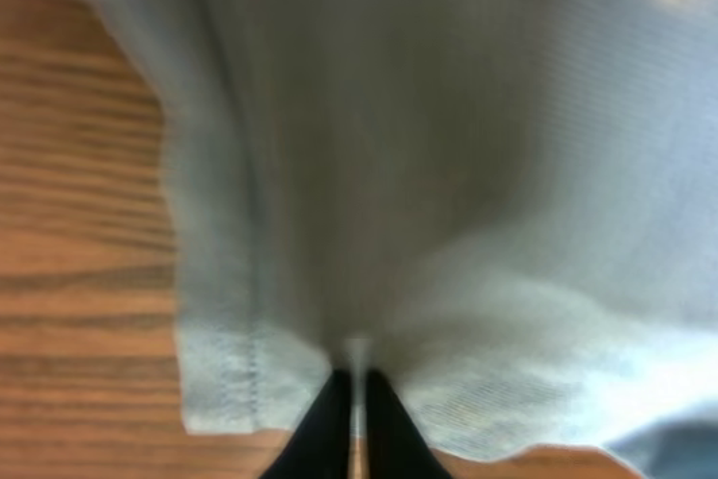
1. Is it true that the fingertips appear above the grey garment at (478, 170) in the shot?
no
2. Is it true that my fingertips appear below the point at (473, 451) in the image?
no
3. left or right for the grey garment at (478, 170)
right
